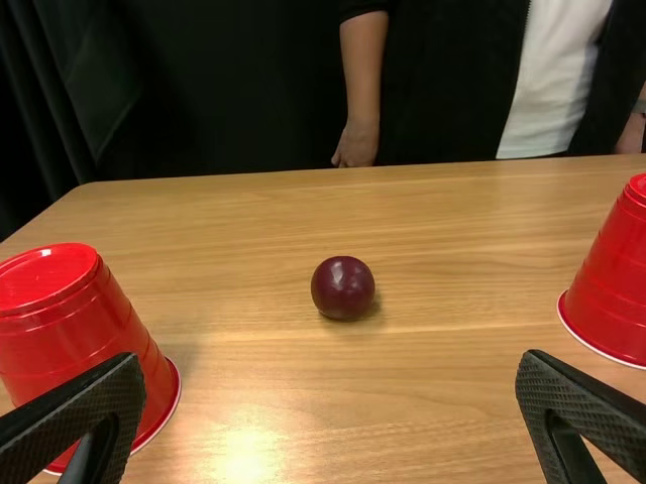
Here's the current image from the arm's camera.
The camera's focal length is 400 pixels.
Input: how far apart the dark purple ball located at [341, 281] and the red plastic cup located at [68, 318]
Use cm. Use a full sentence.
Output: The real-world distance between the dark purple ball located at [341, 281] and the red plastic cup located at [68, 318] is approximately 18.2 cm.
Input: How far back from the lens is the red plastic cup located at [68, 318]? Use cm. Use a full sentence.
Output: From where the picture was taken, the red plastic cup located at [68, 318] is about 20.2 cm away.
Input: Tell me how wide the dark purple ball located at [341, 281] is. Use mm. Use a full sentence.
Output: Side to side, the width of the dark purple ball located at [341, 281] is about 51 mm.
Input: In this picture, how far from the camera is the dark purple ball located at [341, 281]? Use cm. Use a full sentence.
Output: The dark purple ball located at [341, 281] is at a depth of 31.0 cm.
